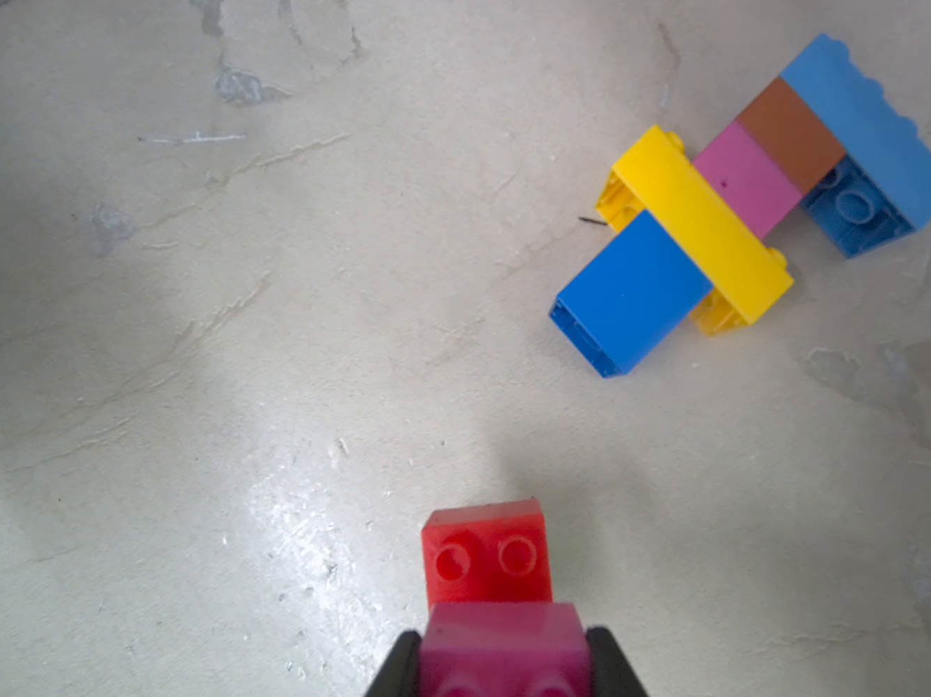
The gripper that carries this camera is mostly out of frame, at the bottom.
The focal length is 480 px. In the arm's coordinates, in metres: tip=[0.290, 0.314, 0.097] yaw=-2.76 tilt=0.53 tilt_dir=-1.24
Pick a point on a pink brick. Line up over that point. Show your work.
Pink brick: at (502, 653)
Spot straight below the gripper: (509, 664)
Error right in the image ≈ -0.002 m
Error up in the image ≈ 0.008 m
Image right, in the arm's axes = (cos(yaw), sin(yaw)) = (cos(-2.76), sin(-2.76)) = (-0.928, -0.372)
Image up, in the arm's axes = (-sin(yaw), cos(yaw)) = (0.372, -0.928)
Move = error right * image right + error up * image up = -0.002 * (-0.928, -0.372) + 0.008 * (0.372, -0.928) = (0.005, -0.007) m
Goal = tip + move = (0.290, 0.314) + (0.005, -0.007) = (0.295, 0.307) m
Length of the move = sqrt(0.005^2 + (-0.007)^2) = 0.009 m
Lined up before moving (within 0.02 m)? 0.009 < 0.02, so yes
